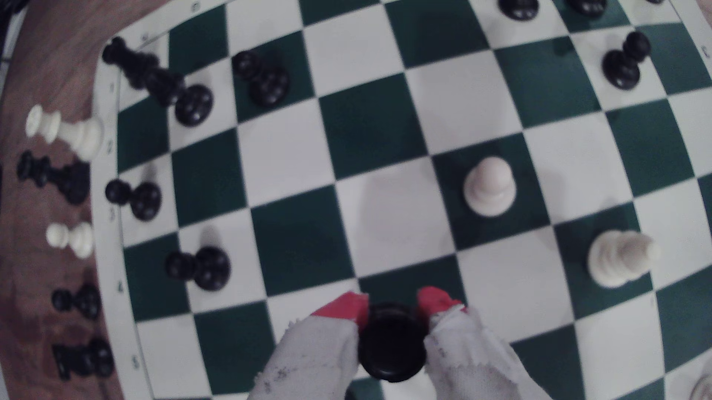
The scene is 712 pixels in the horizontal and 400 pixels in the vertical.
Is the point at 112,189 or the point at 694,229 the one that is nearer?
the point at 694,229

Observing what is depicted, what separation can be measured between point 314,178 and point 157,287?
0.089 meters

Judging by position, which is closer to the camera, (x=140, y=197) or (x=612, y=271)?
(x=612, y=271)

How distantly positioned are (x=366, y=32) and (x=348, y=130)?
46 mm

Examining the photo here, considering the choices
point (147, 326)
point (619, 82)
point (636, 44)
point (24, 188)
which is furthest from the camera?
point (24, 188)

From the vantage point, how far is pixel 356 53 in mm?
185

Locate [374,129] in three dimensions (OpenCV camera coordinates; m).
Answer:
(0.000, -0.031, 0.177)

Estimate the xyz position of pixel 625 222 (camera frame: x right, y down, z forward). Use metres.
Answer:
(0.097, 0.005, 0.152)

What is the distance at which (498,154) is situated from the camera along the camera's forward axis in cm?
16.6

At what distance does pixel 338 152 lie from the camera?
0.585 ft

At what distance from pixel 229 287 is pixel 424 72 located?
11.8 cm

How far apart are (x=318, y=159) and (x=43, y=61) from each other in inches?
10.57

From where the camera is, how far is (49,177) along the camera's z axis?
178 mm

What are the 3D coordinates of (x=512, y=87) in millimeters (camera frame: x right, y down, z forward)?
(55, -48, 169)

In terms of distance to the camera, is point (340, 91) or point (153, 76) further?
point (340, 91)

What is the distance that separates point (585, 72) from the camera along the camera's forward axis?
0.164 metres

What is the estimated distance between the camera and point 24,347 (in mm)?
203

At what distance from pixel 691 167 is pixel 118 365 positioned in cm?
28.3

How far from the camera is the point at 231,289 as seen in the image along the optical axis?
0.582ft

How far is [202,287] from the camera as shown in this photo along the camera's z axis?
17.3 centimetres

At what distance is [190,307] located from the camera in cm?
18.0

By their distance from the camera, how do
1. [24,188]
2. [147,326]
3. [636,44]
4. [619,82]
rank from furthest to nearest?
[24,188] > [147,326] > [619,82] > [636,44]

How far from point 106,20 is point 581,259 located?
0.307 meters
